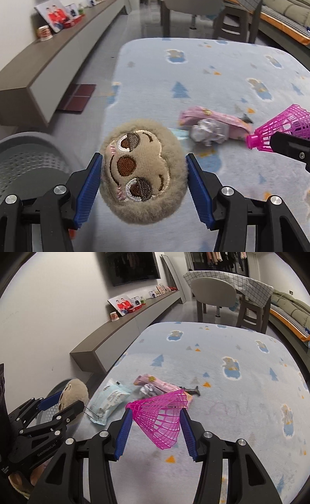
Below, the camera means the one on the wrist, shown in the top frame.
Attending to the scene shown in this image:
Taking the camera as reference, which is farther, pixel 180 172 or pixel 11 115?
pixel 11 115

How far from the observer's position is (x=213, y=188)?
0.084 meters

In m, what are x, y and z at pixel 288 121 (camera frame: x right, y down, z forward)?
(0.122, -0.001, 0.126)

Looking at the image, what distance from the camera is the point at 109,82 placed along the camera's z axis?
43.54 inches

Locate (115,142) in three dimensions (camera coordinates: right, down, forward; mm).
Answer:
(-28, 11, 119)

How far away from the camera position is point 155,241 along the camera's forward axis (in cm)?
16.6

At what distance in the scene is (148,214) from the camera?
9.3cm

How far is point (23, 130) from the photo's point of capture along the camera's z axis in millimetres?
770

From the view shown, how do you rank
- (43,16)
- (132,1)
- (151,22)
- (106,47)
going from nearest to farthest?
(43,16), (106,47), (151,22), (132,1)

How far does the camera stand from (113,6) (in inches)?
63.81

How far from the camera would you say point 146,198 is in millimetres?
98

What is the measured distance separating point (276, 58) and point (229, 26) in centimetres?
129.8

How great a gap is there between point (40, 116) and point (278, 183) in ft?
2.365

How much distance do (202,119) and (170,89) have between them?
0.403 ft

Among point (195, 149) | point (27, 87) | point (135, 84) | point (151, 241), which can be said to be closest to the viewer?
point (151, 241)

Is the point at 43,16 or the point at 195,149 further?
the point at 43,16

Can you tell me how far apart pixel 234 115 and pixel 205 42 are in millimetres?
341

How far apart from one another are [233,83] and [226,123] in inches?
6.60

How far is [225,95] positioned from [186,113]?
0.427 ft

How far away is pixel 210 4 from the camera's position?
0.774m

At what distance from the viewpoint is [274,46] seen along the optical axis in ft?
5.457

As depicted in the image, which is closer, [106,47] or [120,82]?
[120,82]

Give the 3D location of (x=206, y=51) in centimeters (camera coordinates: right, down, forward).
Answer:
(15.8, -21.9, 47.4)
